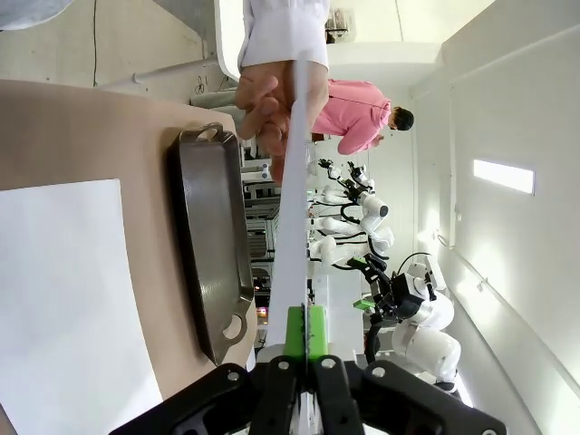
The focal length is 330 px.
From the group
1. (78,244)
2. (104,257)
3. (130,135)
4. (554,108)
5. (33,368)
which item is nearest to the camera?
(33,368)

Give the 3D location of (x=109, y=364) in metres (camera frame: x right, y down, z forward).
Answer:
(-0.181, 0.145, 0.274)

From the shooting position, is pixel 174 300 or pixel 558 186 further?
pixel 558 186

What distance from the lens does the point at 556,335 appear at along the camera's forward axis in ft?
5.161

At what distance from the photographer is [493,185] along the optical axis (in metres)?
2.513

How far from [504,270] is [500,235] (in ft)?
1.019

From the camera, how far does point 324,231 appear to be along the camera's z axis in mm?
3085

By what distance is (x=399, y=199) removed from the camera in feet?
15.666

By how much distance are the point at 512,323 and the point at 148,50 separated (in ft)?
11.436

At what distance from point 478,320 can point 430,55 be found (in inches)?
114.77

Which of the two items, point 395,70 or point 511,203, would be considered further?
point 395,70

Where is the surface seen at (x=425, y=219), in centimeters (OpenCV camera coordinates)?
(199.0, -2.0, 447.7)

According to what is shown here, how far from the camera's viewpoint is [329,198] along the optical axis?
13.832ft

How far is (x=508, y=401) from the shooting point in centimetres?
207.2

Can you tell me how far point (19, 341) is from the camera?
0.170m

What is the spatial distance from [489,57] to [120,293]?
2.977 m

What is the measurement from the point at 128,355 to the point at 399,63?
382.9 centimetres

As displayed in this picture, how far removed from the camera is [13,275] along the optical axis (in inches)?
6.89

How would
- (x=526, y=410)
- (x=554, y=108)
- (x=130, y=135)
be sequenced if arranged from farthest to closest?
1. (x=526, y=410)
2. (x=554, y=108)
3. (x=130, y=135)

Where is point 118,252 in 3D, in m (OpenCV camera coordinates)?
(-0.181, 0.033, 0.316)

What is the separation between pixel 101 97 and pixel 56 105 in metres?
0.069

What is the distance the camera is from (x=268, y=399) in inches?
3.26

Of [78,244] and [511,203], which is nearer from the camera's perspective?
[78,244]
